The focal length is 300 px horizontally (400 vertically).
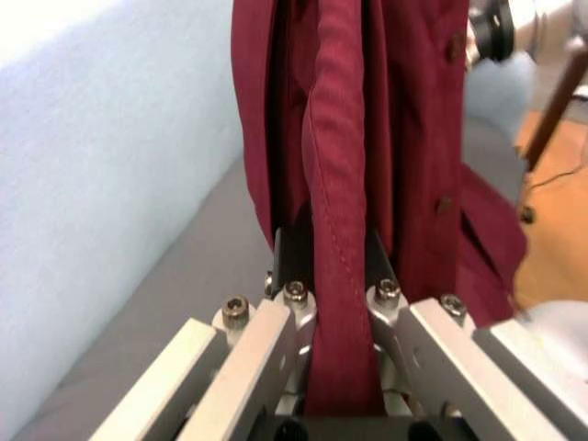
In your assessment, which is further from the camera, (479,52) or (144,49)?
(144,49)

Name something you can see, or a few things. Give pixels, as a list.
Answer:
- red fabric (335, 276)

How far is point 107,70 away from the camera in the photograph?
487 millimetres

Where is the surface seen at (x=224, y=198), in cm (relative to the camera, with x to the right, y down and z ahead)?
(-16.0, -4.3, 72.0)

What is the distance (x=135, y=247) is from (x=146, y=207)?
2.62 inches

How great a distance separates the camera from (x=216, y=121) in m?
0.705

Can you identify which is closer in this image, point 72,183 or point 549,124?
point 72,183

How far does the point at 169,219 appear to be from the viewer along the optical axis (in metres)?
0.663

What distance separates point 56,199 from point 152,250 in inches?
7.87

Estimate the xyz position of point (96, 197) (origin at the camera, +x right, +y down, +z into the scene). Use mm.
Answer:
(-345, -34, 526)

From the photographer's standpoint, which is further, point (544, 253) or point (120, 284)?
point (544, 253)

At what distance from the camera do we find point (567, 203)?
1.100 metres

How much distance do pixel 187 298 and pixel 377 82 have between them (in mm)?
547

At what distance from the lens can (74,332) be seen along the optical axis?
1.804ft

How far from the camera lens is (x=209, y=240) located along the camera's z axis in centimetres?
66.2

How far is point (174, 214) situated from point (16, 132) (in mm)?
296

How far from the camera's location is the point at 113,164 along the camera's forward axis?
53.7cm

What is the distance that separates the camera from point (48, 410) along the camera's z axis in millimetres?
503
